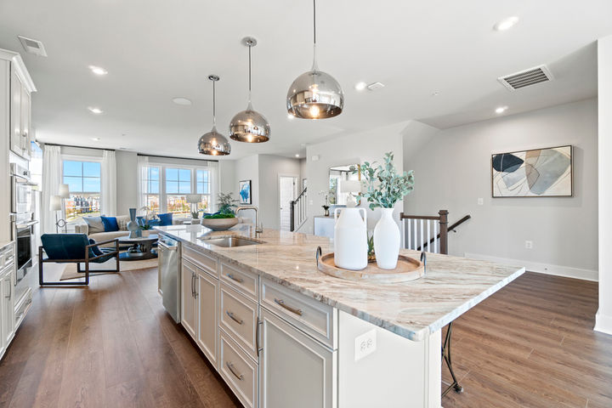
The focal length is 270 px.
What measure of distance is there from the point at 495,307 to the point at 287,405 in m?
2.82

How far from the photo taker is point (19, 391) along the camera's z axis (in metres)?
1.71

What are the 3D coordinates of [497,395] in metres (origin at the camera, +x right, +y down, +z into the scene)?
(1.16, 1.16, 1.65)

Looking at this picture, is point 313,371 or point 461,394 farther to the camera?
point 461,394

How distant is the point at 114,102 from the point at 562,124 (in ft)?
21.2

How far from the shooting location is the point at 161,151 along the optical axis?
25.0ft

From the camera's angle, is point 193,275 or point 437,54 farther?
point 437,54

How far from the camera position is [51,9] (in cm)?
195

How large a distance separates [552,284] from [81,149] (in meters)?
9.97

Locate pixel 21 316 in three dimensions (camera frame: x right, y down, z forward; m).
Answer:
(-2.54, 1.01, 2.44)

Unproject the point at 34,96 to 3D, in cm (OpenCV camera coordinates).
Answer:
(-357, -141, 358)

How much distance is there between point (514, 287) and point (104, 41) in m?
5.28

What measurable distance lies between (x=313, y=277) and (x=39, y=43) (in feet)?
10.2

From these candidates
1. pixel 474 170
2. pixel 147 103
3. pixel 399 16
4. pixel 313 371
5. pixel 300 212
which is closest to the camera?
pixel 313 371

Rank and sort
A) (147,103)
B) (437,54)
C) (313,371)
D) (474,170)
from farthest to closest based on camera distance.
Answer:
(474,170)
(147,103)
(437,54)
(313,371)

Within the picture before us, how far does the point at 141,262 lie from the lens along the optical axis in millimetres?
5289

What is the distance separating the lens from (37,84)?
3205 millimetres

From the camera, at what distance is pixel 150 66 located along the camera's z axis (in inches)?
110

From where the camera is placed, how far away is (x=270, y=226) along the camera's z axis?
8453 millimetres

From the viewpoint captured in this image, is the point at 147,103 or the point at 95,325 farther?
the point at 147,103

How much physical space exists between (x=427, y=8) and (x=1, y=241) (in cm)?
376

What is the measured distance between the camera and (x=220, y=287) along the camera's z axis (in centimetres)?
172

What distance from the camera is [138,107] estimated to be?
4.03 metres
